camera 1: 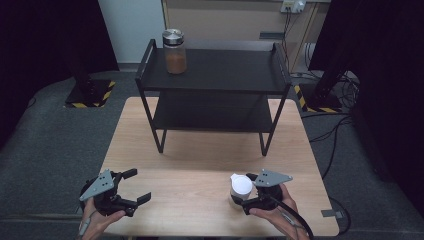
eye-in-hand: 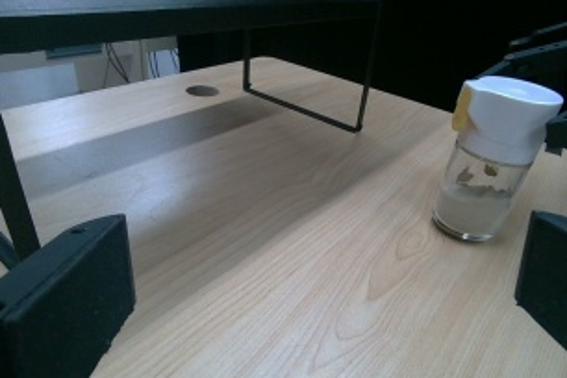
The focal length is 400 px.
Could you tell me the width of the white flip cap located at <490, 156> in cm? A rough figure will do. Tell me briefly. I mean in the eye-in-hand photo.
Approximately 8 cm.

